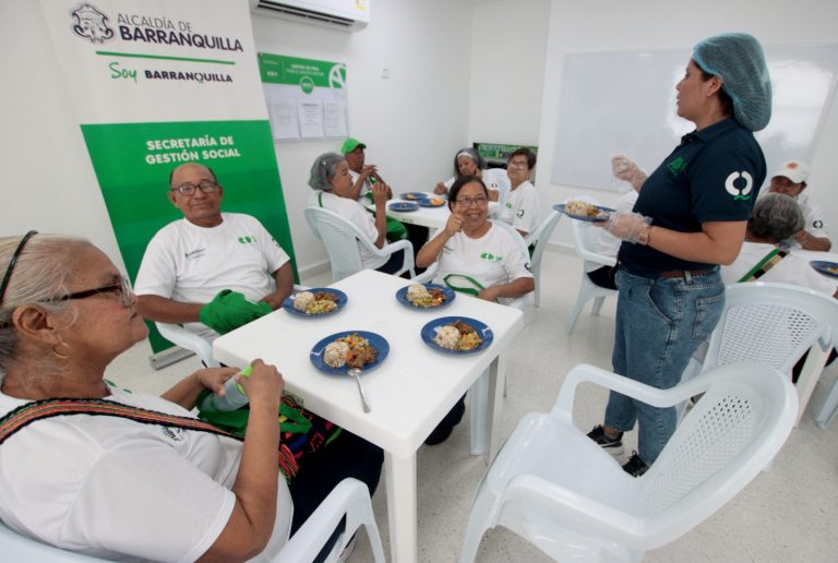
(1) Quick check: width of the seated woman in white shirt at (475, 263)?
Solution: The seated woman in white shirt at (475, 263): about 0.46 m.
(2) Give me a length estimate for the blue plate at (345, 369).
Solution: Probably 0.22 m.
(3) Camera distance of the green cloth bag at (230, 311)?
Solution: That's 1.46 m.
